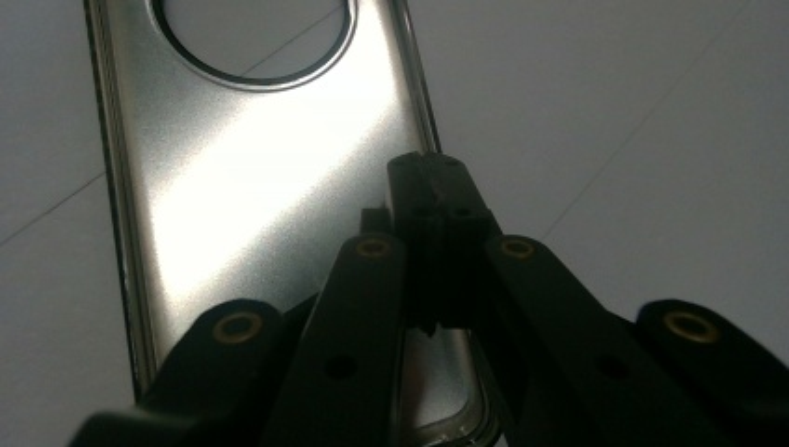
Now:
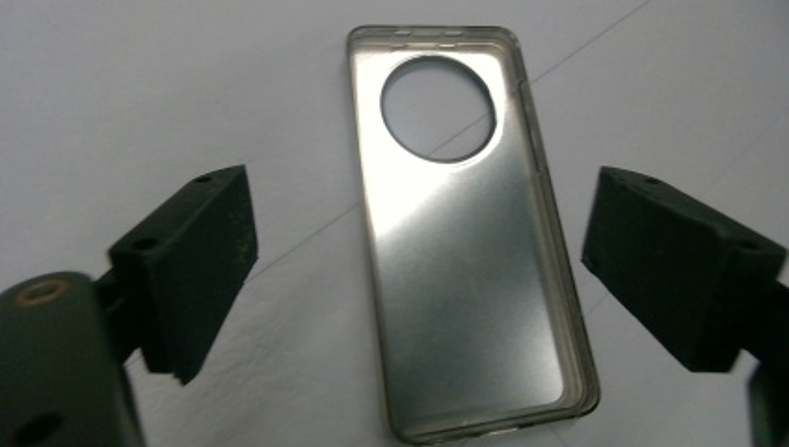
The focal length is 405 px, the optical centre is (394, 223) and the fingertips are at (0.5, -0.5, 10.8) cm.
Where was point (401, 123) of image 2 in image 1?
[194, 29]
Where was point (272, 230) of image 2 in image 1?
out of view
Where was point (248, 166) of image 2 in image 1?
out of view
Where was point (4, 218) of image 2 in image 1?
out of view
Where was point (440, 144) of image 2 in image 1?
[263, 57]
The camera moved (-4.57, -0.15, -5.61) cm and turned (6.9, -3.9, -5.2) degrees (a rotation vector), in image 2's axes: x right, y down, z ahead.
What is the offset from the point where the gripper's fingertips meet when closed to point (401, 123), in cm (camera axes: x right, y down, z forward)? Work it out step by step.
In image 1: (194, 29)
Lens distortion: small
With the camera's turn undone = (194, 29) rotated by (-6.9, 3.9, 5.2) degrees = (251, 76)
Shift in x = 251 - 401 = -150 px
Pixels from centre = 251 - 394 = -143 px
Depth = (focal length * move right - pixels from centre * move ahead) / shift = (405 * (-4.57) - (-143) * (-5.61)) / (-150) = (-1850.85 - 802.23) / (-150) = -2653.08 / (-150) = 17.7 cm
Right of the camera = (x - centre x) * depth / focal length = (401 - 394) * 17.7 / 405 = 0.3 cm
Down from the camera = (y - centre y) * depth / focal length = (123 - 223) * 17.7 / 405 = -4.4 cm
From the fingertips = (right, down, depth) - fingertips = (0.3, -4.4, 17.7) - (0.5, -0.5, 10.8) = (-0.2, -3.9, 6.9) cm
If I closed now, would that point be between the fingertips? no
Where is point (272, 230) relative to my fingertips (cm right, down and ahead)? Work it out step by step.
In image 1: out of view, so can't triangulate
Depth ~ 15.4 cm
Right of the camera = (x - centre x) * depth / focal length = (272 - 394) * 15.4 / 405 = -4.6 cm
Down from the camera = (y - centre y) * depth / focal length = (230 - 223) * 15.4 / 405 = 0.3 cm
From the fingertips = (right, down, depth) - fingertips = (-4.6, 0.3, 15.4) - (0.5, -0.5, 10.8) = (-5.1, 0.8, 4.6) cm
If I closed now, would that point be between the fingertips? no
